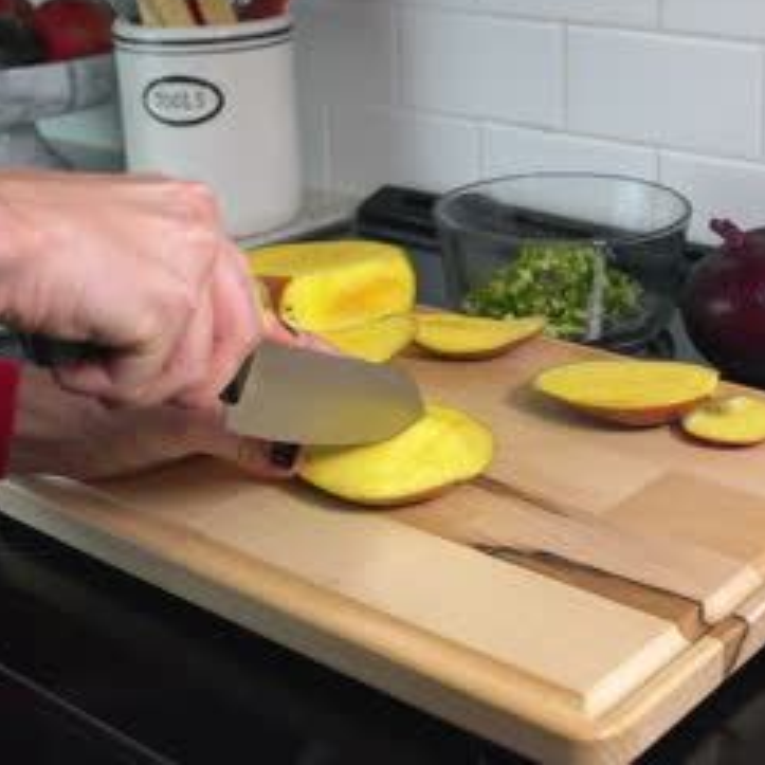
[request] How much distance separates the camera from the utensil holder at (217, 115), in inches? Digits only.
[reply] 67.5
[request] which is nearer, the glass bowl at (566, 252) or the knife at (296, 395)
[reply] knife
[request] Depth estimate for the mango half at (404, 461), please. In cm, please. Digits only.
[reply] 129.2
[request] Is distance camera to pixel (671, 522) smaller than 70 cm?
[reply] No.
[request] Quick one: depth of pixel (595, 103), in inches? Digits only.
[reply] 66.5
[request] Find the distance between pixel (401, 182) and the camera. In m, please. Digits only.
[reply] 1.836
